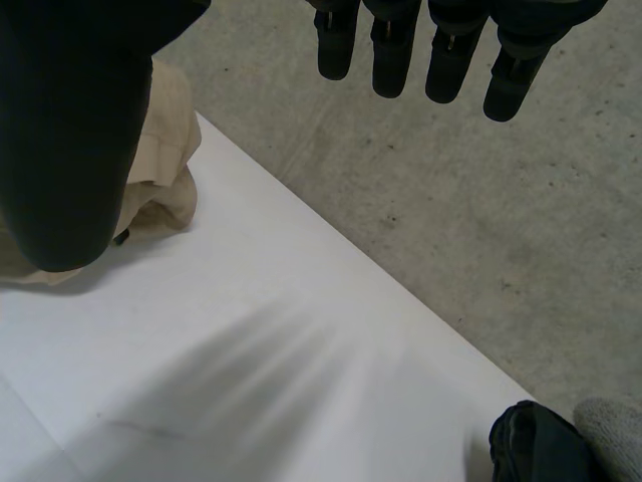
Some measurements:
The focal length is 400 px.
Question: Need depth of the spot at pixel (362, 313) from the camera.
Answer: Somewhere near 48.3 centimetres.

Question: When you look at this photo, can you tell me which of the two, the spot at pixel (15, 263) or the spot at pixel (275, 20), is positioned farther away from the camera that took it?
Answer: The spot at pixel (275, 20) is the farther one.

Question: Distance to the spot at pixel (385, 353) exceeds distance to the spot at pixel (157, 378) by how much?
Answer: 19.0 centimetres farther.

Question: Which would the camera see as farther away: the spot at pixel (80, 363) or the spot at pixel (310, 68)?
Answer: I think the spot at pixel (310, 68).

